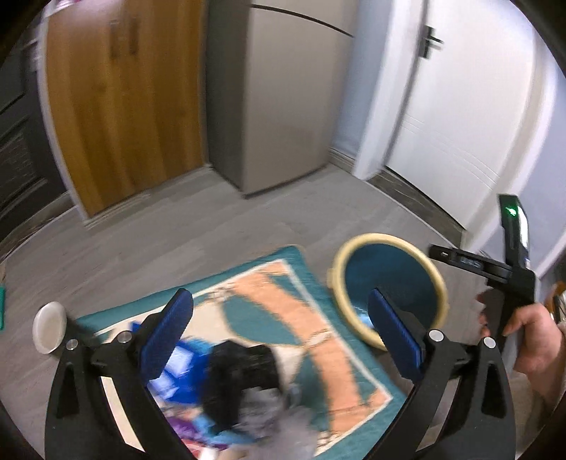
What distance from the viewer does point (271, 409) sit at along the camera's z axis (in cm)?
18.7

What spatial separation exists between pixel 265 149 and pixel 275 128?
0.088 meters

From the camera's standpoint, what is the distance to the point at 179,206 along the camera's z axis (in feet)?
2.752

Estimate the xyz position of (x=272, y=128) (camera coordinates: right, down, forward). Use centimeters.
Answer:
(-2.9, -38.4, 74.8)

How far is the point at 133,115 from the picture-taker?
549 millimetres

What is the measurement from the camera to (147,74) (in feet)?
1.588

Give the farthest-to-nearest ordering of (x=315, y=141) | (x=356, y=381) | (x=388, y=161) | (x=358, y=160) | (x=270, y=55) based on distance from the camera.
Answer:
(x=388, y=161)
(x=358, y=160)
(x=315, y=141)
(x=270, y=55)
(x=356, y=381)

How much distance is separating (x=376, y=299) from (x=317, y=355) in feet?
0.809

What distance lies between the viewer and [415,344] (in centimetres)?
6.1

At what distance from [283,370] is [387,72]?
115.6cm

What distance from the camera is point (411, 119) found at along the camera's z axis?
1.022 m

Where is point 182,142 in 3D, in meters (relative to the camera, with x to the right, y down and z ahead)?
(-0.398, -0.364, 0.766)

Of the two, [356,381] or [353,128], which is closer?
[356,381]

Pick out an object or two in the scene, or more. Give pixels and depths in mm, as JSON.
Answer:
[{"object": "rug", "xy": [283, 304], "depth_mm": 347}]

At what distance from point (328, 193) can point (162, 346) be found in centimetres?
100.3

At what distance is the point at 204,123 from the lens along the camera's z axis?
81.0 cm

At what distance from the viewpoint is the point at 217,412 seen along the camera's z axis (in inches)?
6.52

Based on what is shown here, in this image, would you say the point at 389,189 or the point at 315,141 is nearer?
the point at 315,141
